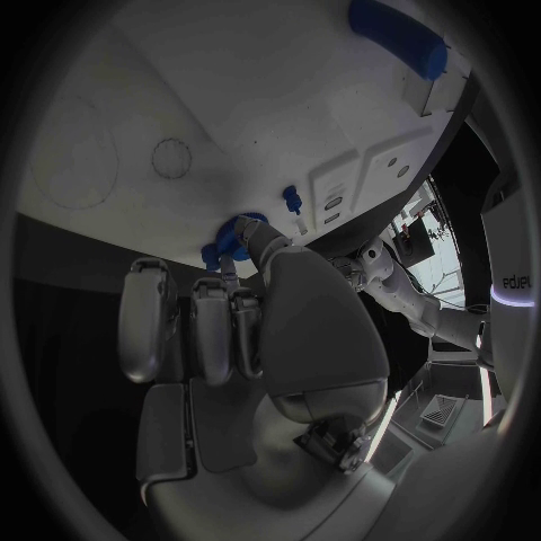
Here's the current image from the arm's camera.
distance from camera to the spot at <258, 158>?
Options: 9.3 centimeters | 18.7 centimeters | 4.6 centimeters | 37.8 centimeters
9.3 centimeters
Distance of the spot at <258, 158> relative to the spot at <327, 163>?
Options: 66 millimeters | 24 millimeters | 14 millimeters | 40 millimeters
66 millimeters
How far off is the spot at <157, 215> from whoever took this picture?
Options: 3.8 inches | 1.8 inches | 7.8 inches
3.8 inches
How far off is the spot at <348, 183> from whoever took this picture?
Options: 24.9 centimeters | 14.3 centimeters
14.3 centimeters
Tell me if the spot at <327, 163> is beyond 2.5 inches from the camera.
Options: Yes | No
Yes
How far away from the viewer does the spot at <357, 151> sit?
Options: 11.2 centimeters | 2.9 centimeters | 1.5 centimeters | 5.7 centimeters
11.2 centimeters
